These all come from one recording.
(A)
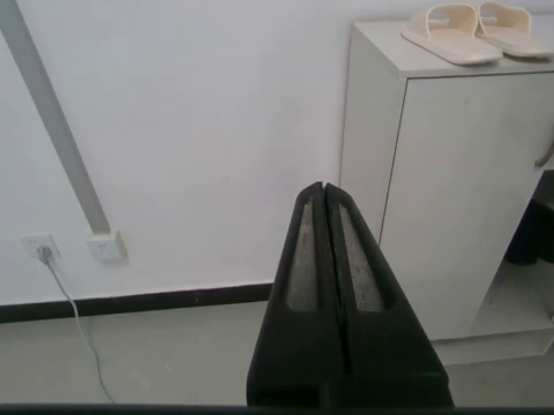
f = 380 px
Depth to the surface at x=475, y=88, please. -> 0.536 metres
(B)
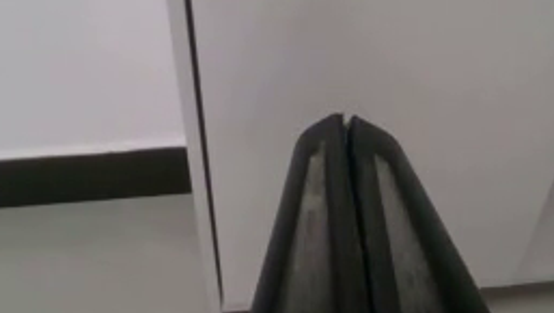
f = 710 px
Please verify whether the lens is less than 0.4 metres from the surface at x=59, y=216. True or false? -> false
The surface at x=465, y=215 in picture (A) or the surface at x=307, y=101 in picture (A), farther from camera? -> the surface at x=307, y=101 in picture (A)
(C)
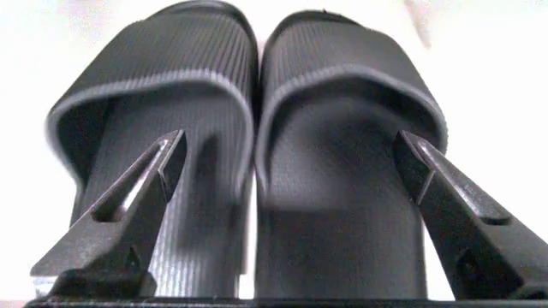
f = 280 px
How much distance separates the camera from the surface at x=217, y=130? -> 0.135 metres
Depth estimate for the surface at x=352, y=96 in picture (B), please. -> 0.462 metres
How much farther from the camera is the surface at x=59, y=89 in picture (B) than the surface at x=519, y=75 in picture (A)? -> 0.255 metres
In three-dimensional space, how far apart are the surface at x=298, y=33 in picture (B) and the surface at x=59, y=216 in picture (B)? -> 0.545 metres
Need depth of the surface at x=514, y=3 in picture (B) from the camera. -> 0.426 metres
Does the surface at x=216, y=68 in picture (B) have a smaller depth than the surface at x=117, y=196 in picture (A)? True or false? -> true
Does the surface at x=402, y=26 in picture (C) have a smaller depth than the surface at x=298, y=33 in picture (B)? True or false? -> true
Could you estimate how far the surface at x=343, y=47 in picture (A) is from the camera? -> 0.793 metres
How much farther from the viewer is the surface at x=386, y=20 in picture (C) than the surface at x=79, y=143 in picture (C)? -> 0.078 metres
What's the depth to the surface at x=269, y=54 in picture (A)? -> 0.790 metres
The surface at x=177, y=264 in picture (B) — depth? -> 0.827 metres
